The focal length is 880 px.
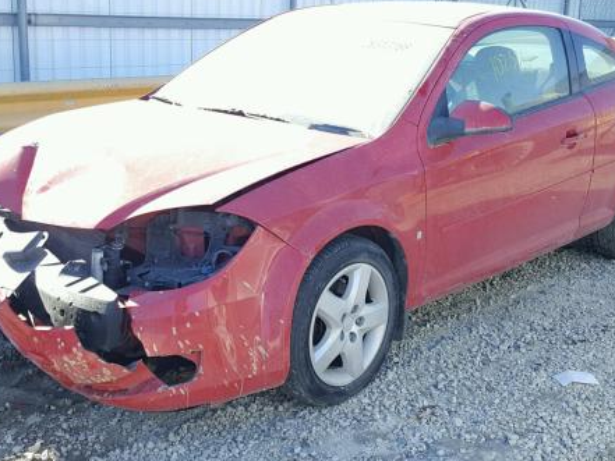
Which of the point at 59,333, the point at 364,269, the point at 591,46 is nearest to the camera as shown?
the point at 59,333

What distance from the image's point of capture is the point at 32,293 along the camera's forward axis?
3.27 meters

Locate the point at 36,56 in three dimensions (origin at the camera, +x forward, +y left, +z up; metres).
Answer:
(8.95, 2.77, 1.79)

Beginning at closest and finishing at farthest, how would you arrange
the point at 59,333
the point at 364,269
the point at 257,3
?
the point at 59,333 < the point at 364,269 < the point at 257,3

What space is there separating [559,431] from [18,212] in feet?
7.89

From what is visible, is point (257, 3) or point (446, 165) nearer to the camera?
point (446, 165)

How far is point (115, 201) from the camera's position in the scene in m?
3.35

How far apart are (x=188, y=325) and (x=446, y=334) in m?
1.85

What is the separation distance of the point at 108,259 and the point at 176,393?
1.82 feet

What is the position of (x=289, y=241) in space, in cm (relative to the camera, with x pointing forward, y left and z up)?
(336, 7, -4)

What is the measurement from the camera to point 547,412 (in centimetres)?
380

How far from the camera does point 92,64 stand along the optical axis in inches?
372

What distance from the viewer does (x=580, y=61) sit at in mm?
5144

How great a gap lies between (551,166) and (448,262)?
968 mm

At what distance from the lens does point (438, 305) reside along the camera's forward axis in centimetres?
498

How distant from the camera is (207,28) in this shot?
411 inches

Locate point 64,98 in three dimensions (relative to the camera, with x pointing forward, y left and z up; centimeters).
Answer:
(792, 220, 120)

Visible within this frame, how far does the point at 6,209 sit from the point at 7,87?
4.12m

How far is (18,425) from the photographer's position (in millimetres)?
3586

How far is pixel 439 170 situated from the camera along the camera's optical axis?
4010 mm

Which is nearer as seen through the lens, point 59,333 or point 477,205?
point 59,333

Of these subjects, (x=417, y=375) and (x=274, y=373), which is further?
(x=417, y=375)

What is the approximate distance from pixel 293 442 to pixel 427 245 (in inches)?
43.9
